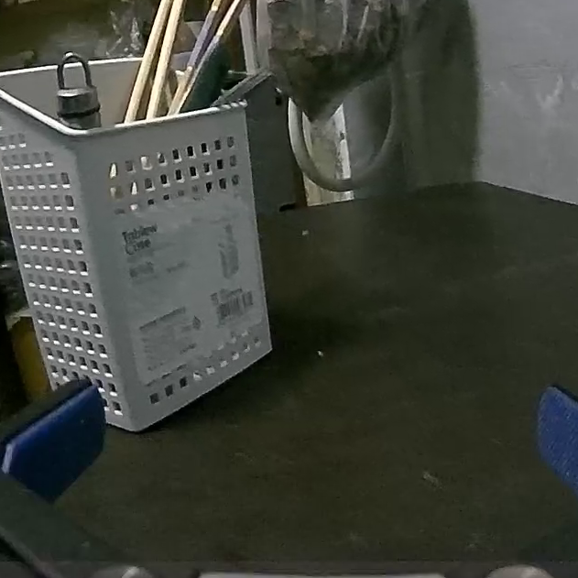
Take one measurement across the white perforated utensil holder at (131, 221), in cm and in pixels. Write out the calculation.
Actual size ≈ 12.5 cm
Opposite edges: (18, 261), (255, 215)
Apparent size = √((255 − 18)² + (261 − 215)²) = 241 px
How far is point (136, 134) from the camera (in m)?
0.291
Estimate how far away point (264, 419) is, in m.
0.306
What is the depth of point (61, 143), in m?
0.271
